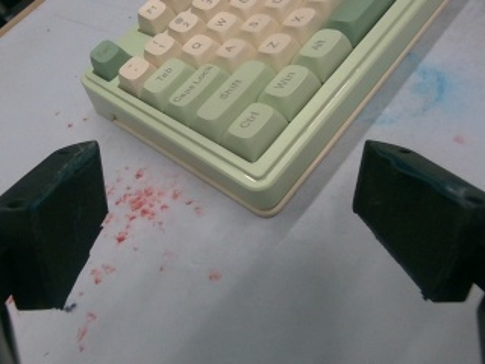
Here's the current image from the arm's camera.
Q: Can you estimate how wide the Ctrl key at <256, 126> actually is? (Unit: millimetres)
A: 22 millimetres
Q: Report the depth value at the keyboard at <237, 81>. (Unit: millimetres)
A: 143 millimetres
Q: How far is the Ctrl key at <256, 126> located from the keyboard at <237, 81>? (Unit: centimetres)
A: 2.8 centimetres
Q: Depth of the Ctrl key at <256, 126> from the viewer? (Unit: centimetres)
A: 12.7 centimetres
